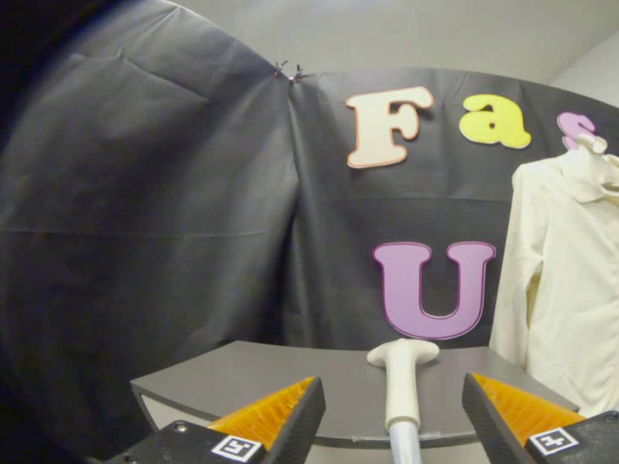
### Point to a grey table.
247,376

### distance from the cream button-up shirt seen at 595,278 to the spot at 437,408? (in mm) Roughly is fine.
326 mm

